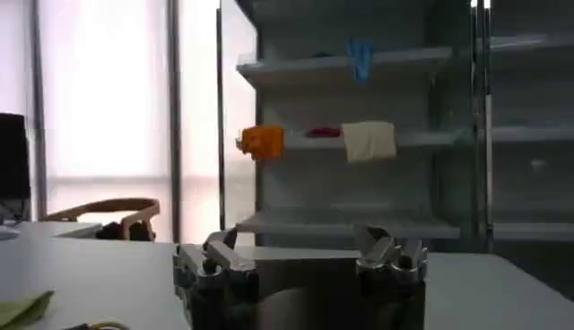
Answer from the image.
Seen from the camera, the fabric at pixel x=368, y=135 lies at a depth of 119 cm.
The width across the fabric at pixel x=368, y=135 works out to 19 cm.
